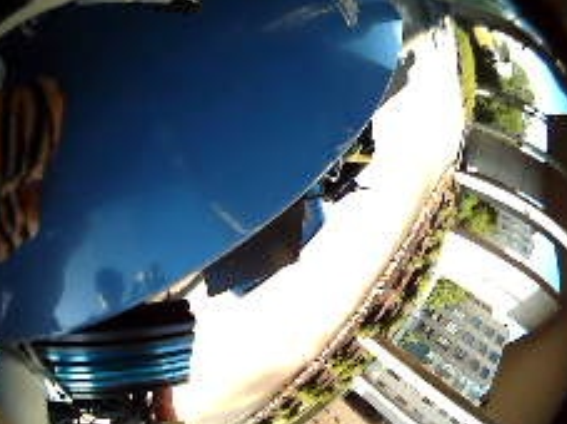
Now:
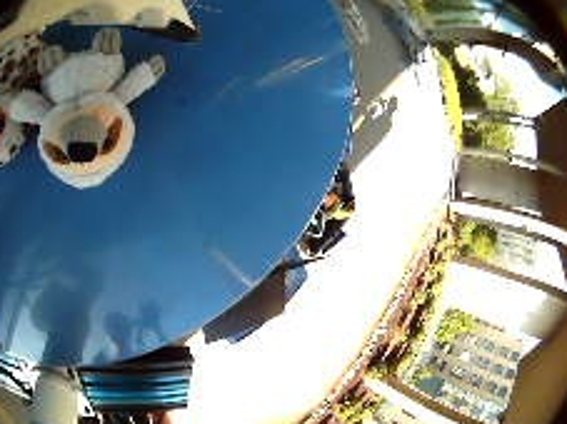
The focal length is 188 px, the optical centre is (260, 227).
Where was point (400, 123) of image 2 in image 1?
[417, 82]
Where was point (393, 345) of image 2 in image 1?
[387, 306]
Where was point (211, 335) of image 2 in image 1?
[214, 288]
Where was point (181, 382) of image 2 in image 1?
[182, 352]
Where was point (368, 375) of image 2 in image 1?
[361, 333]
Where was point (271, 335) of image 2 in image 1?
[273, 291]
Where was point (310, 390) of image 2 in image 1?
[308, 344]
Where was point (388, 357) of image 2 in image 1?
[381, 318]
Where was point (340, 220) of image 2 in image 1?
[360, 164]
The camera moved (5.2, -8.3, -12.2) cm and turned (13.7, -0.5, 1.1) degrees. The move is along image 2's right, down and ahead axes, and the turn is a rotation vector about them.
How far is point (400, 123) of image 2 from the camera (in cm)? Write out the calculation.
Same point in image 1: (417, 82)
Lens distortion: too large to triangulate
Depth by eye: about 231.8 cm
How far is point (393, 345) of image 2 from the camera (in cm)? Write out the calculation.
Same point in image 1: (387, 306)
Lens distortion: too large to triangulate
Depth by eye: about 362.8 cm
